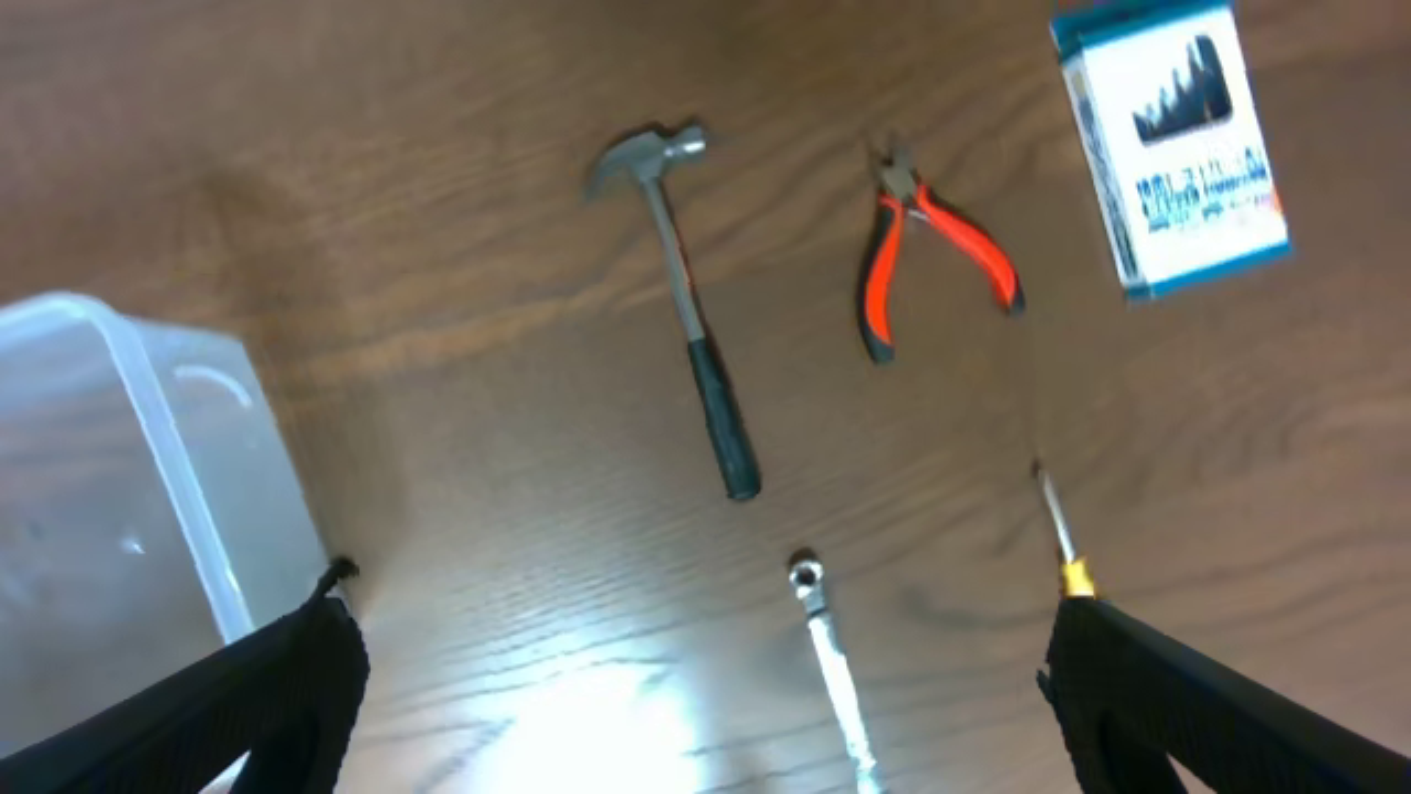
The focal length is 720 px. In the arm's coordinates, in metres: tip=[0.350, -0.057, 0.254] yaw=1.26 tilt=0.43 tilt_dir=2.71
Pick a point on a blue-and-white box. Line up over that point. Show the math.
Blue-and-white box: at (1167, 144)
Spot straight below the gripper: (672, 463)
Gap right in the image ~ 0.240 m
Gap up in the image ~ 0.157 m
Image right, in the arm's axes = (cos(yaw), sin(yaw)) = (cos(1.26), sin(1.26)) = (0.306, 0.952)
Image up, in the arm's axes = (-sin(yaw), cos(yaw)) = (-0.952, 0.306)
Move = gap right * image right + gap up * image up = 0.240 * (0.306, 0.952) + 0.157 * (-0.952, 0.306) = (-0.076, 0.277) m
Target = tip + move = (0.350, -0.057) + (-0.076, 0.277) = (0.274, 0.220) m
Distance to move = sqrt((-0.076)**2 + 0.277**2) = 0.287 m
Lined up before moving (within 0.02 m)? 0.287 >= 0.02, so no
